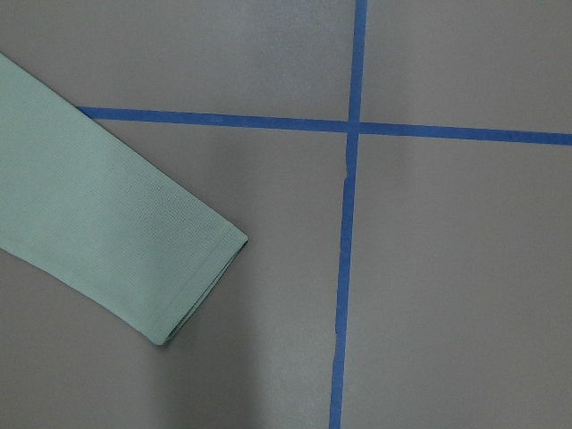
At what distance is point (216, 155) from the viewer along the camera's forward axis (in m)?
0.363

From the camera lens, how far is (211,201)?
0.363 meters

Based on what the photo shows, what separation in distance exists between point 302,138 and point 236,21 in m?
0.119

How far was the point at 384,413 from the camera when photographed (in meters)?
0.362

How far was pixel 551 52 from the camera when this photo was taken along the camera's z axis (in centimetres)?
36.0

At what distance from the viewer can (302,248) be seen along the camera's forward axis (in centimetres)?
36.2

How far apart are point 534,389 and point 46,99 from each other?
0.498 metres

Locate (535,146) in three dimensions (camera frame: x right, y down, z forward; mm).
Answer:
(217, -58, 359)

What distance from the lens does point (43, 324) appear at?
0.364 m

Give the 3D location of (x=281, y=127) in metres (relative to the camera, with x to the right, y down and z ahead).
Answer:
(-0.005, -0.075, 0.361)

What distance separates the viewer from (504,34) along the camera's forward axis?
0.360 m

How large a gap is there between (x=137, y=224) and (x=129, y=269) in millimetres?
40

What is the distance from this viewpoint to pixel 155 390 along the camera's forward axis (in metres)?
0.363

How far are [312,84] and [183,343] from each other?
254 mm

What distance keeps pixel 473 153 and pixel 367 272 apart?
0.138 m

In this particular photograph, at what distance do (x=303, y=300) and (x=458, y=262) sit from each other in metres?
0.139

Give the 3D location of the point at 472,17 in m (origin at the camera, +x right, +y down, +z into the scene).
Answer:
(0.162, -0.171, 0.360)

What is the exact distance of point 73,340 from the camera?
1.194 feet
